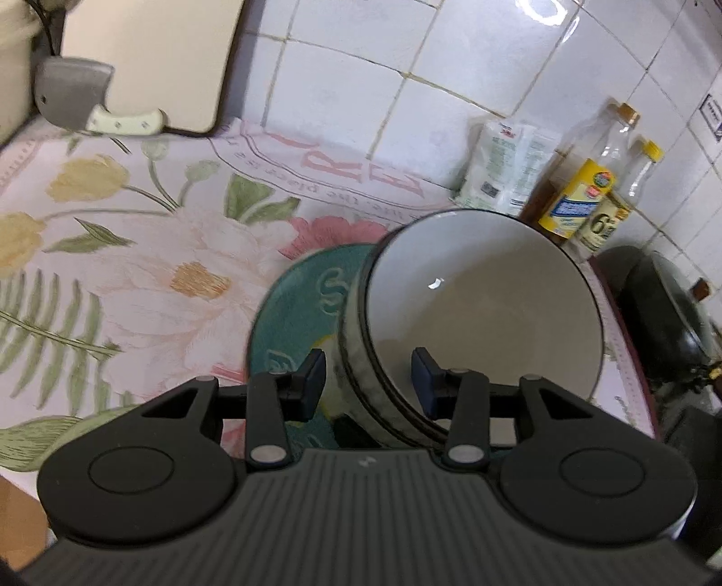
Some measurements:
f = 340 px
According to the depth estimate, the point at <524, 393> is 8cm from the camera.
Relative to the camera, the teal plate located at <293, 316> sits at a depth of 20cm.
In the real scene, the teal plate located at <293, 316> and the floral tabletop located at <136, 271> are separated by 14cm, point to point.
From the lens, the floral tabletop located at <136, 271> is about 22cm away.
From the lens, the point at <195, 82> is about 30cm away.
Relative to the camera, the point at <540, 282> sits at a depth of 18cm.
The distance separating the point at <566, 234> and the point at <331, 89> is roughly 40cm.
